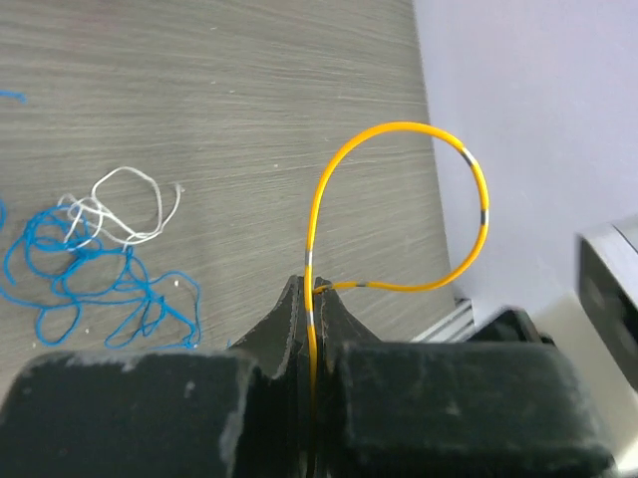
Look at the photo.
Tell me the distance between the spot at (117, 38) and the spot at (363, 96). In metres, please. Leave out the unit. 0.336
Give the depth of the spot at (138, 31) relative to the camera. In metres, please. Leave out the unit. 0.343
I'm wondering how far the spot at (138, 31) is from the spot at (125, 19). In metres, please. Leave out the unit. 0.013
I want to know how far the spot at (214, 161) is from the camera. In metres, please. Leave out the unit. 0.391
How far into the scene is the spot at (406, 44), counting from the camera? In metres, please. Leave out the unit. 0.659
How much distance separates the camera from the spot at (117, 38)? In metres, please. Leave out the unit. 0.331
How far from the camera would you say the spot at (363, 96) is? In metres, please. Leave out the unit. 0.567
